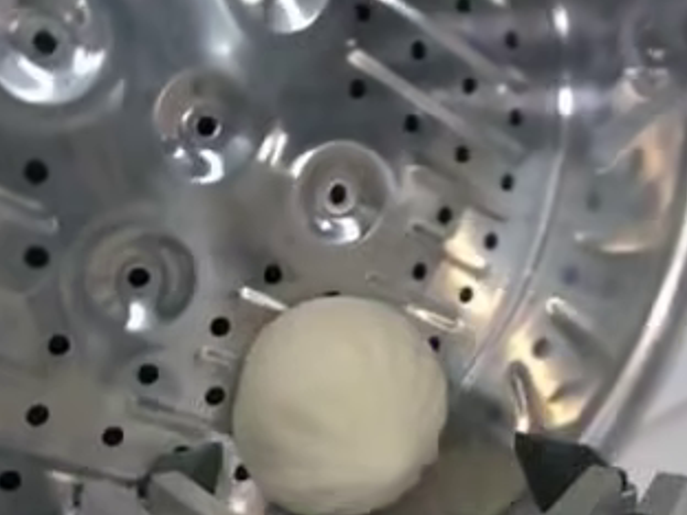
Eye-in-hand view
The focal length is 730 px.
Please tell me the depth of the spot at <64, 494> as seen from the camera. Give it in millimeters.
about 226 mm
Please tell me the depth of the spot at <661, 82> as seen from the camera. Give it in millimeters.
about 238 mm
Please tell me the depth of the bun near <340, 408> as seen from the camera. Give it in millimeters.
about 216 mm
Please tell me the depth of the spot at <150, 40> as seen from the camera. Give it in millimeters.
about 216 mm
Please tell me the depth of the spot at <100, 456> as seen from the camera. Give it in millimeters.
about 230 mm
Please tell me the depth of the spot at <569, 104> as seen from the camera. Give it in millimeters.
about 274 mm
